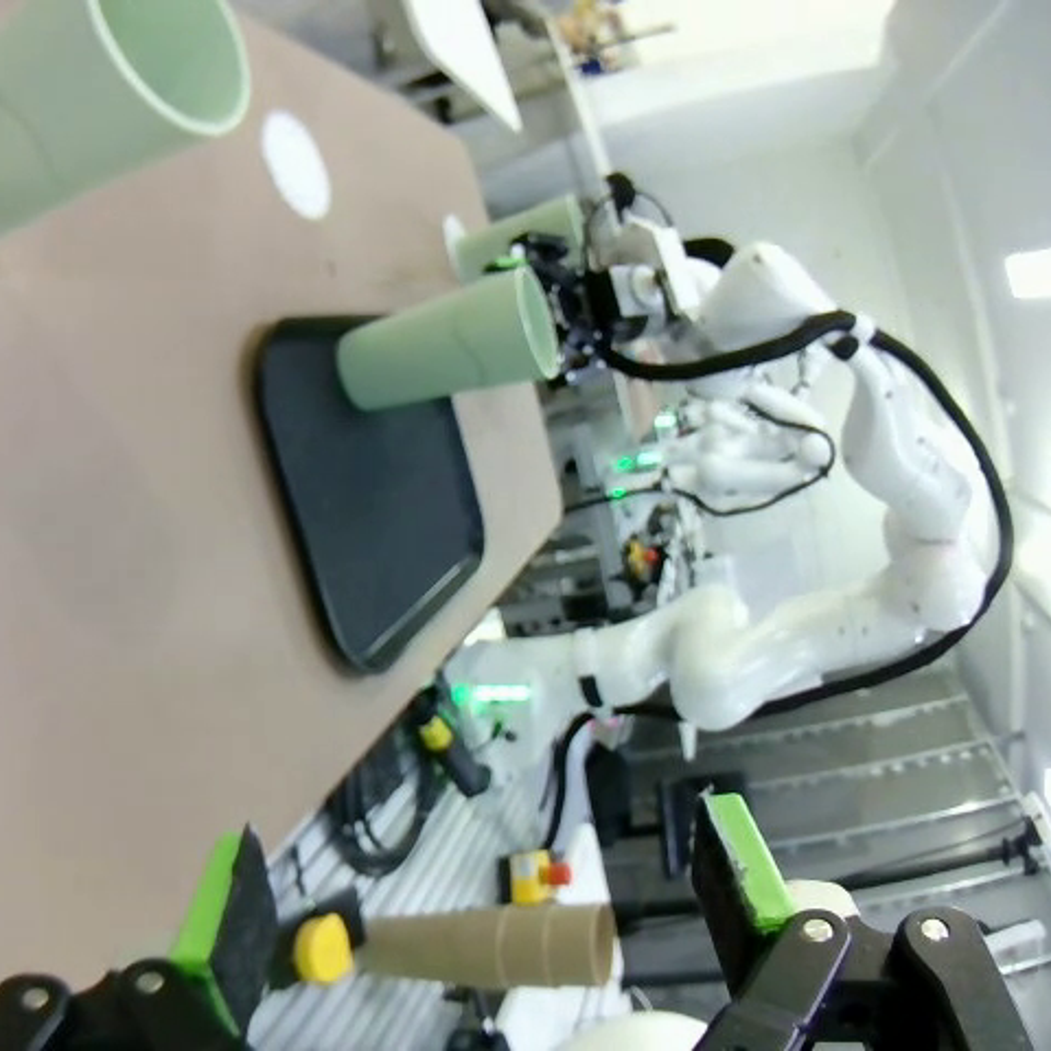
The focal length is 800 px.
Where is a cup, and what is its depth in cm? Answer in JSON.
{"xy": [484, 333], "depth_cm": 55.3}
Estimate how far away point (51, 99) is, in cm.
20.2
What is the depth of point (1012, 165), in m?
2.575
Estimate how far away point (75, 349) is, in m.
0.368
